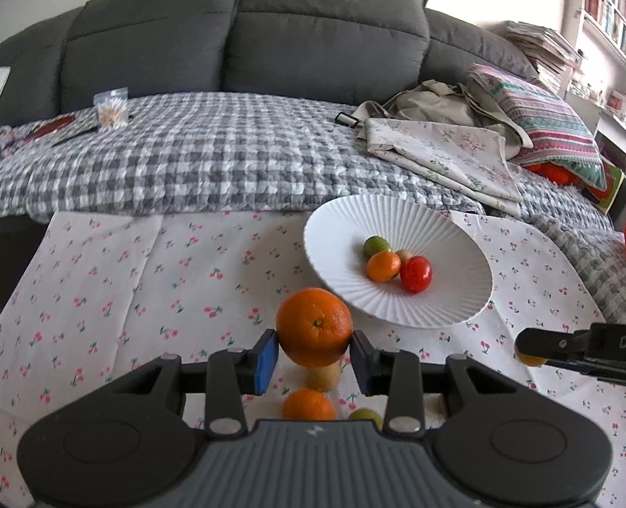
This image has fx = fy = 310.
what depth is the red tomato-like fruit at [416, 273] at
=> 30.1 centimeters.
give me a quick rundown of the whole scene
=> A black gripper is over a flower-print cloth, with an orange between its jaws and more small fruit nearby. A ribbed white dish on the cloth holds a few small round fruits. Behind it is a dark grey sofa with a checked cover, folded fabric and a striped pillow.
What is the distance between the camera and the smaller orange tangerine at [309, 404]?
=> Roughly 18.8 centimeters from the viewpoint.
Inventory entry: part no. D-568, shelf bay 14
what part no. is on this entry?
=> The part no. is D-568.
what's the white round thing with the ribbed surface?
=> It's a shallow dish or plate.
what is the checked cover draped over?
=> the dark grey sofa
